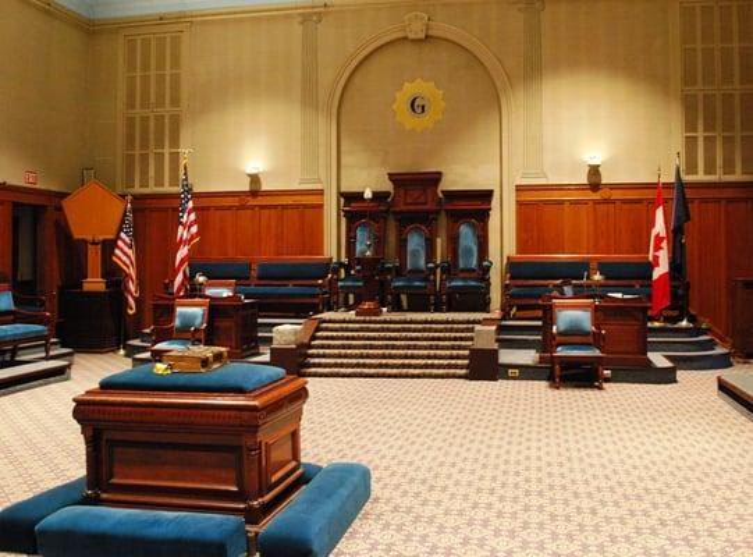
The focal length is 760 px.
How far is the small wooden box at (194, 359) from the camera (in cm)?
387.3
